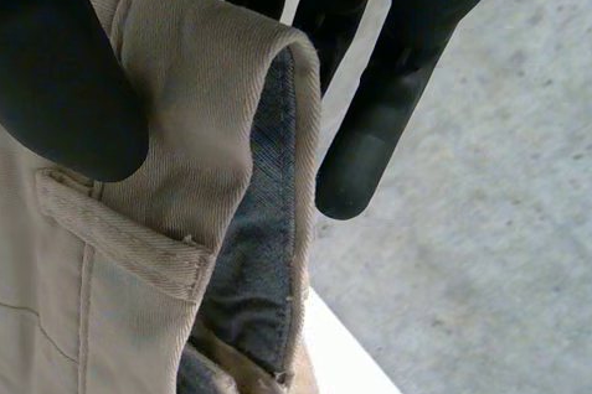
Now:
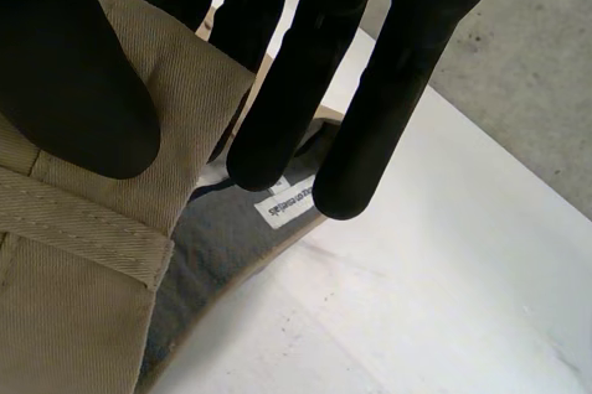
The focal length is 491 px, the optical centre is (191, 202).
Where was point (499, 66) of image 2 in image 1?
[340, 252]
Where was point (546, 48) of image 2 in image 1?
[374, 246]
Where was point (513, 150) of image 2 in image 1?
[347, 324]
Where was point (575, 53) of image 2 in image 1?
[394, 254]
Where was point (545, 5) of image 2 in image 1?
[374, 212]
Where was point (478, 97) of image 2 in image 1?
[323, 274]
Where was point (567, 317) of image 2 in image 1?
out of view
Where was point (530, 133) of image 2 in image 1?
[361, 312]
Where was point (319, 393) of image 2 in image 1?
out of view
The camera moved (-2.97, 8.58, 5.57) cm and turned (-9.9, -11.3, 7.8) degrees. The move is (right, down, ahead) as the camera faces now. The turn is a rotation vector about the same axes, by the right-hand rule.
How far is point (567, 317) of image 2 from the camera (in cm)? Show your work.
In image 1: out of view, so can't triangulate
Depth by eye: about 36.2 cm
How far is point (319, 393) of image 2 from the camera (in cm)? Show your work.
In image 1: out of view, so can't triangulate
Depth by eye: about 20.0 cm
